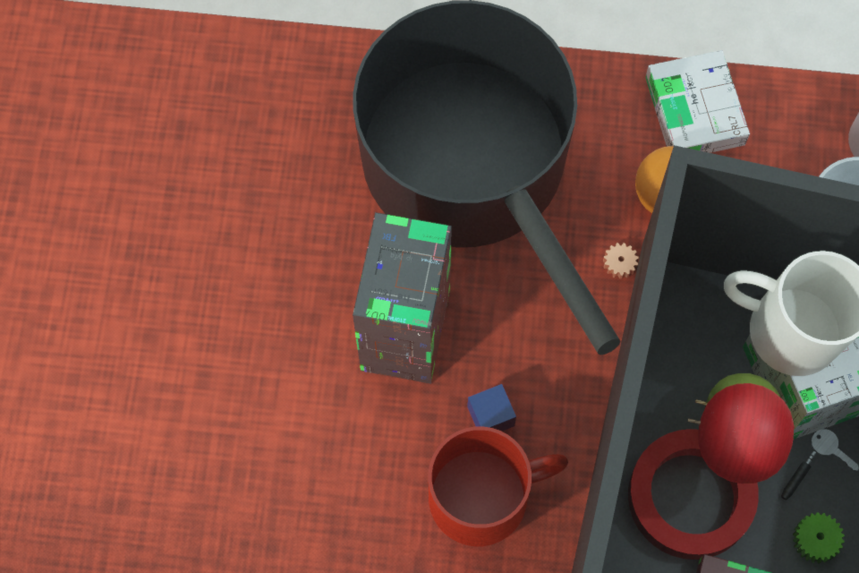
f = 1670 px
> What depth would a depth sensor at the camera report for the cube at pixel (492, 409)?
About 1.48 m.
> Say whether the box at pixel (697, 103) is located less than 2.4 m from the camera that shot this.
Yes.
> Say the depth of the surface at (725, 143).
About 1.58 m.
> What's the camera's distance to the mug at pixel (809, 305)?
About 1.43 m.
